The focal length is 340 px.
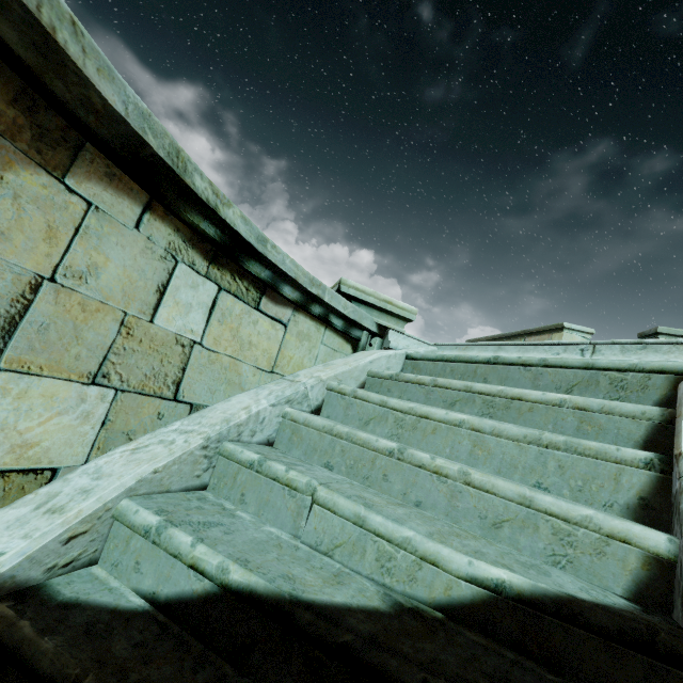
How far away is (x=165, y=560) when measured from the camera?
4.34 ft

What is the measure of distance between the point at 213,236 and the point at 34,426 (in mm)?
1335

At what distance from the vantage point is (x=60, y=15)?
46.2 inches

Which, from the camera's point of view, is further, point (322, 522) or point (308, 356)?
point (308, 356)

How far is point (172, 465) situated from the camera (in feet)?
5.54

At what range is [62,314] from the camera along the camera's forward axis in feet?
4.97

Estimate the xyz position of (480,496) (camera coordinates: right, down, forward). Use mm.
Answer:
(640, 713, 1568)

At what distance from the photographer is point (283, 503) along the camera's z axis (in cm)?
167

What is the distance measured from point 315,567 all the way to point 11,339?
151cm

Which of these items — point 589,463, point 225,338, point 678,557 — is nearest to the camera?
point 678,557

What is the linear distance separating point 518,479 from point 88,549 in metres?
1.96

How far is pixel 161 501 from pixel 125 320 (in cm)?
92

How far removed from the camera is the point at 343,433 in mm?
2047

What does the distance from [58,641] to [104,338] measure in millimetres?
1191

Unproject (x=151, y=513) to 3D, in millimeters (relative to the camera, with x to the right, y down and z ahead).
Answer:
(-792, 717, 1420)

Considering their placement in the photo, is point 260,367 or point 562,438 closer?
point 562,438

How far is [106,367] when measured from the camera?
5.73 feet

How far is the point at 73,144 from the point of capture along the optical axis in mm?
1428

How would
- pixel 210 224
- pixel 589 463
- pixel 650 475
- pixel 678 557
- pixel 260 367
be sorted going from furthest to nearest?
1. pixel 260 367
2. pixel 210 224
3. pixel 589 463
4. pixel 650 475
5. pixel 678 557

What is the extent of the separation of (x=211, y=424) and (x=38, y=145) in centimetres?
145

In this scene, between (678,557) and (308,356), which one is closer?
(678,557)

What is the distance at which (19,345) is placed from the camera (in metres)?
1.40

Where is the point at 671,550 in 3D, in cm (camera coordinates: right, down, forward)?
(115, 73, 119)
